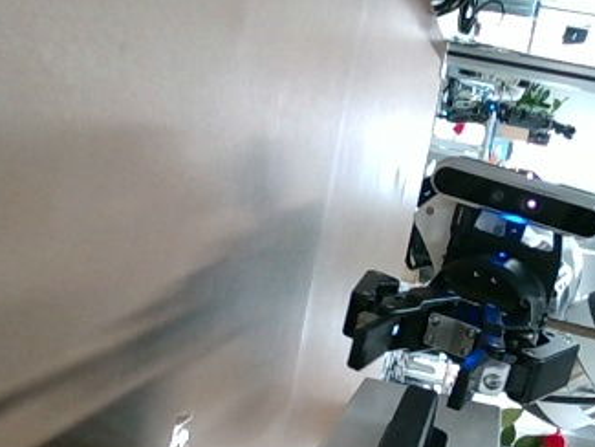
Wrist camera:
<question>Distance of the spot at pixel [400, 303] from the lens, in cm? Just the number.</question>
<answer>42.9</answer>
<question>Distance of the spot at pixel [57, 314] from the lens, in cm? Just the number.</question>
<answer>30.9</answer>
<question>Distance of the spot at pixel [242, 50] from the lens, in cm? Just the number.</question>
<answer>44.4</answer>
